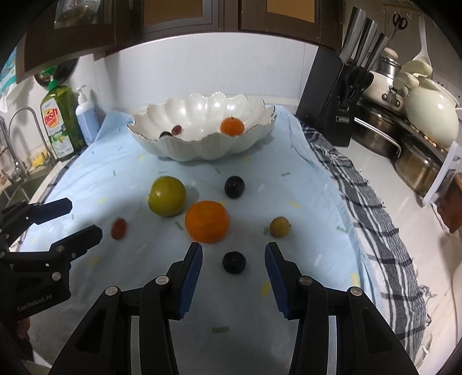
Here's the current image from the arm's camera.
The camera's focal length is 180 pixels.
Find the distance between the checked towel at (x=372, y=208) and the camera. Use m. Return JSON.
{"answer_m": 0.220}
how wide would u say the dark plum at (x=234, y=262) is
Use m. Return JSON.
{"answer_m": 0.022}
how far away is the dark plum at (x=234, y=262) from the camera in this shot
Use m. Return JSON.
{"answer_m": 0.156}
